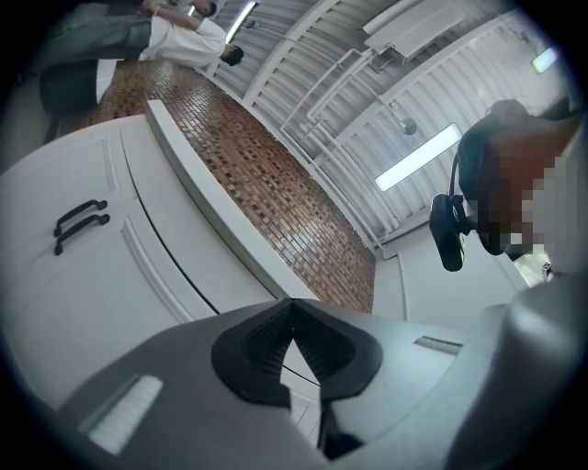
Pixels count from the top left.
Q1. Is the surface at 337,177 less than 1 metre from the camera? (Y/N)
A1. N

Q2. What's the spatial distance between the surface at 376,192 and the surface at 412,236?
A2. Approx. 0.91 metres

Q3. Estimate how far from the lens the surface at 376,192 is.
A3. Approx. 1.89 metres

